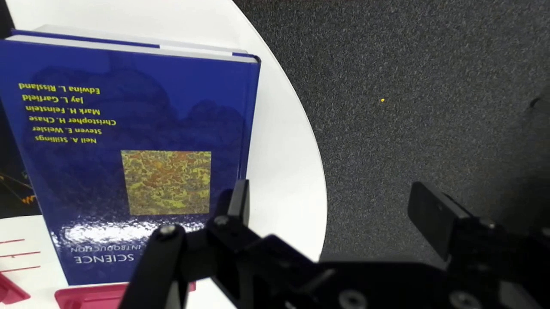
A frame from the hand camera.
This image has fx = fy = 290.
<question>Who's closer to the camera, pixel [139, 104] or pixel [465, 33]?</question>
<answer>Pixel [139, 104].</answer>
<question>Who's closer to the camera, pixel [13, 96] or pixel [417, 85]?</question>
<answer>Pixel [13, 96].</answer>
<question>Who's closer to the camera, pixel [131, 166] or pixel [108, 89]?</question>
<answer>Pixel [108, 89].</answer>
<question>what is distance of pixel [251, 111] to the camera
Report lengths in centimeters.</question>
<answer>25.3 cm.</answer>
